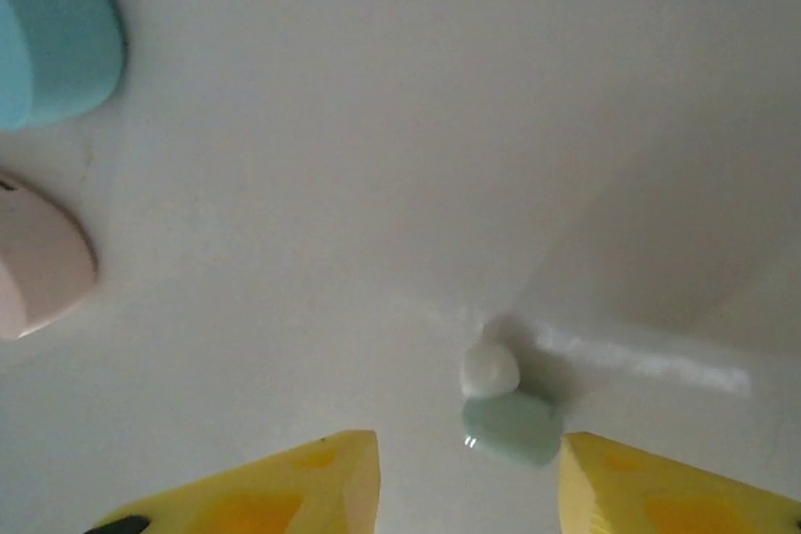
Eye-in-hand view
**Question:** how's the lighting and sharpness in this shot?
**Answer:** dim and a bit soft, with faint shadows and a streak of glare

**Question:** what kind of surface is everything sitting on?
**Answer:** a plain, pale grey or off-white surface

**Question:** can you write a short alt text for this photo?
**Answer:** yellow gripper fingers near a small pale green and white object, with blue and pink objects at the left edge.

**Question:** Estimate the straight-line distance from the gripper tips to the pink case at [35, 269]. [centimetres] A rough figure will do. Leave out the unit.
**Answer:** 13

